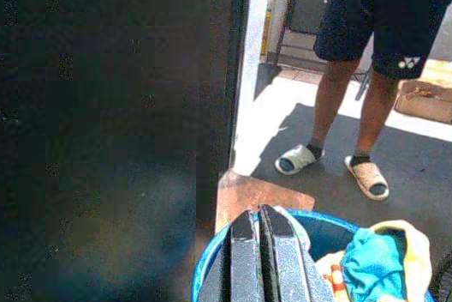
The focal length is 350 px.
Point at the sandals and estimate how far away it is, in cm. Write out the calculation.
Pixel: (299, 157)
Endpoints: (293, 148), (304, 167)
Apparent size = √((304 - 293)² + (167 - 148)²) = 22 px
Actual size ≈ 10.1 cm
Depth = focal length × actual size / apparent size = 350 × 10.1 / 22 = 160.7 cm
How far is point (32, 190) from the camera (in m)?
0.184
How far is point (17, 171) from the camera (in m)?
0.170
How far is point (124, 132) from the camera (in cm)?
25.6
